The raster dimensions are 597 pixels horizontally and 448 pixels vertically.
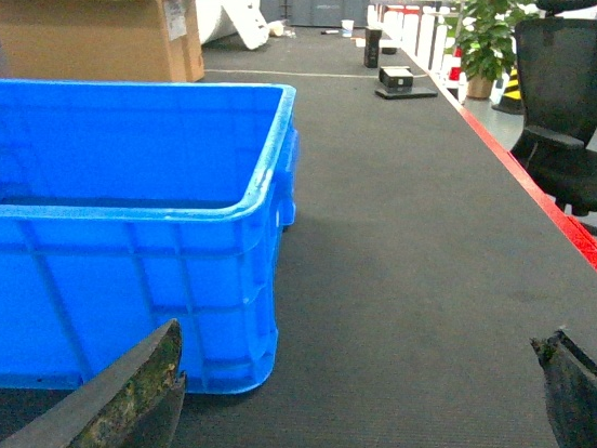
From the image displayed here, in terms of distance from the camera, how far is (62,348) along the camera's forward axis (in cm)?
32.2

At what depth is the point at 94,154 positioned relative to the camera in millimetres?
575

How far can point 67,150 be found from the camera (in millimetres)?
577

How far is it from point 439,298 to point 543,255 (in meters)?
0.169

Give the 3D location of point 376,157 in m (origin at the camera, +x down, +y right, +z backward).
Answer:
(-0.122, 0.144, -0.791)

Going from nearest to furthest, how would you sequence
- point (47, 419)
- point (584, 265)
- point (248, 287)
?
1. point (47, 419)
2. point (248, 287)
3. point (584, 265)

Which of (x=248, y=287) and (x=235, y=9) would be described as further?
(x=235, y=9)

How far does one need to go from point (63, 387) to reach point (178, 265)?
15.9cm

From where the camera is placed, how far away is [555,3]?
4.933 ft

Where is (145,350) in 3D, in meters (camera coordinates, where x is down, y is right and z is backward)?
(0.025, -0.030, -0.087)

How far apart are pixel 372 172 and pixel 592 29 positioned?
5.016 ft

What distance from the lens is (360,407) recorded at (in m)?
0.330

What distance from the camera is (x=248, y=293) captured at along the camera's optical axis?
0.299 m

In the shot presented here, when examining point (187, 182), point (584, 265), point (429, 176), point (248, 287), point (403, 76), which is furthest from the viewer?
point (403, 76)

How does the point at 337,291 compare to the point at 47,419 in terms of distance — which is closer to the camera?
the point at 47,419

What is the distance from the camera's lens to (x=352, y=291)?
0.451 meters

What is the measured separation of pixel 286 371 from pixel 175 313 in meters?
0.115

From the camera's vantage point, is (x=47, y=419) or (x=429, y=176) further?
(x=429, y=176)

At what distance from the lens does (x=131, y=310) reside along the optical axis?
0.300 metres

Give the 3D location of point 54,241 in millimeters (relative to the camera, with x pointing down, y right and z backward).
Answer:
(11, -150, -273)

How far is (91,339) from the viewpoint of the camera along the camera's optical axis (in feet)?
1.039

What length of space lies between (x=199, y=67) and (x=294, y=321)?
3.537 ft

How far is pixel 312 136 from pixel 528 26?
120.4cm
